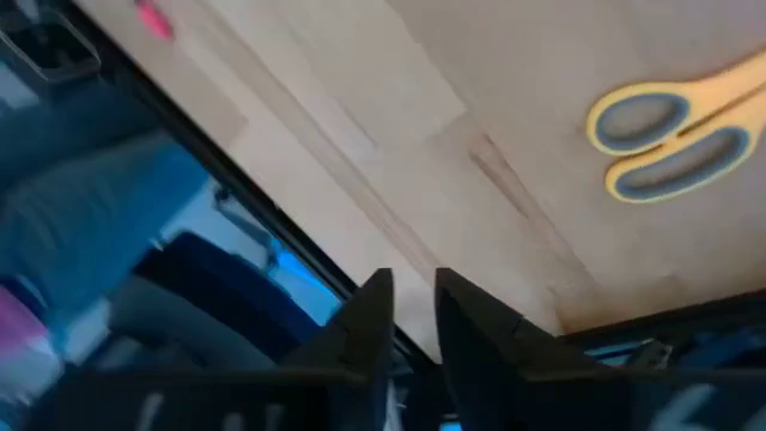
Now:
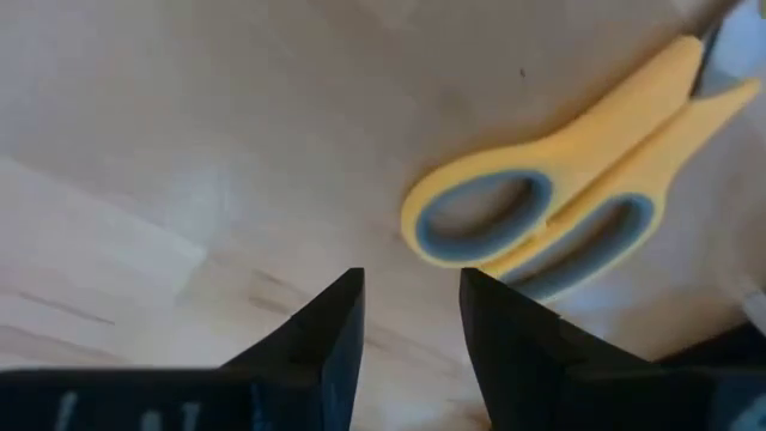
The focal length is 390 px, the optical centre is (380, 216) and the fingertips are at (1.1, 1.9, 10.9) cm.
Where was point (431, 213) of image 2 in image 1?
[609, 114]
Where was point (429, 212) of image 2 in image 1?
[607, 113]
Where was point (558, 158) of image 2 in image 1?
[697, 95]
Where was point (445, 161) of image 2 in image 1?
[630, 84]
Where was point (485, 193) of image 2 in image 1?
[647, 108]
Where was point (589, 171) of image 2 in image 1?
[713, 106]
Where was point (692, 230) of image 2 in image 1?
out of view
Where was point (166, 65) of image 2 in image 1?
out of view
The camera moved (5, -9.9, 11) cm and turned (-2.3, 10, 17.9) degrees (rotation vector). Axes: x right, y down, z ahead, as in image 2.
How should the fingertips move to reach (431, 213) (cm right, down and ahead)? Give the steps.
Same point in image 1: (609, 114)
Lens distortion: small
Corrected for the turn = (609, 114) rotated by (2.3, -10, -17.9) degrees = (488, 54)
Shift in y = 54 − 213 = -159 px
Pixels from centre = 54 − 216 = -162 px
Depth = (focal length × move down − pixels from centre × move ahead) / shift = (390 × (-9.9) − (-162) × 11) / (-159) = (-3861 − (-1782)) / (-159) = -2079 / (-159) = 13.1 cm
Right of the camera = (x − centre x) × depth / focal length = (431 − 380) × 13.1 / 390 = 1.7 cm
Down from the camera = (y − centre y) × depth / focal length = (213 − 216) × 13.1 / 390 = -0.1 cm
Offset = (right, down, depth) − fingertips = (1.7, -0.1, 13.1) − (1.1, 1.9, 10.9) = (0.6, -2.0, 2.2) cm
If I closed now, would that point be between the fingertips? no
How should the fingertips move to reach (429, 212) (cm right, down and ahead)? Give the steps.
Same point in image 1: (607, 113)
Lens distortion: small
Corrected for the turn = (607, 113) rotated by (2.3, -10, -17.9) degrees = (486, 53)
Shift in y = 53 − 212 = -159 px
Pixels from centre = 53 − 216 = -163 px
Depth = (focal length × move down − pixels from centre × move ahead) / shift = (390 × (-9.9) − (-163) × 11) / (-159) = (-3861 − (-1793)) / (-159) = -2068 / (-159) = 13.0 cm
Right of the camera = (x − centre x) × depth / focal length = (429 − 380) × 13.0 / 390 = 1.6 cm
Down from the camera = (y − centre y) × depth / focal length = (212 − 216) × 13.0 / 390 = -0.1 cm
Offset = (right, down, depth) − fingertips = (1.6, -0.1, 13.0) − (1.1, 1.9, 10.9) = (0.5, -2.0, 2.1) cm
If I closed now, would that point be between the fingertips? no
